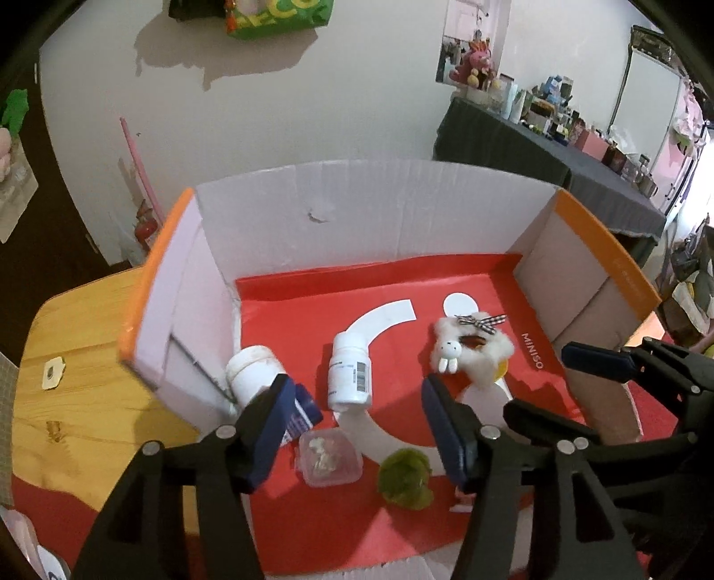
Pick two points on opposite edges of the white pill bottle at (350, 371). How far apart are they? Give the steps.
Physical size ≈ 2.6 cm
Edges: (328, 371), (371, 371)
Size in the image = 371 − 328 = 43 px
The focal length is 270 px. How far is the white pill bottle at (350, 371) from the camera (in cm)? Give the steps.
Distance from the camera = focal length × physical size ÷ size in the image = 270 × 2.6 ÷ 43 = 16.3 cm
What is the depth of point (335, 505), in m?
0.133
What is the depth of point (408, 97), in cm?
90.1
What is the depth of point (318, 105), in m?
0.860
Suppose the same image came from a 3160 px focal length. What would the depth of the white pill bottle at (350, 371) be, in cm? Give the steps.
Distance from the camera = focal length × physical size ÷ size in the image = 3160 × 2.6 ÷ 43 = 191.1 cm
